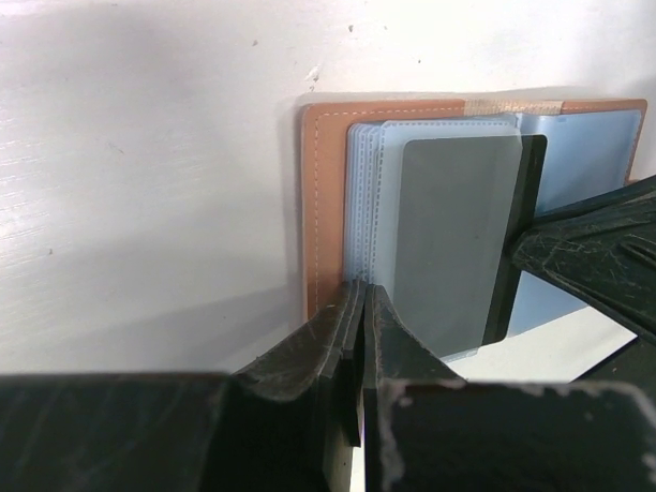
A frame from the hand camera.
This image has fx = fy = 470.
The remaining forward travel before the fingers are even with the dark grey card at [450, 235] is 2.2 cm.
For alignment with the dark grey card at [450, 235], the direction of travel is right.
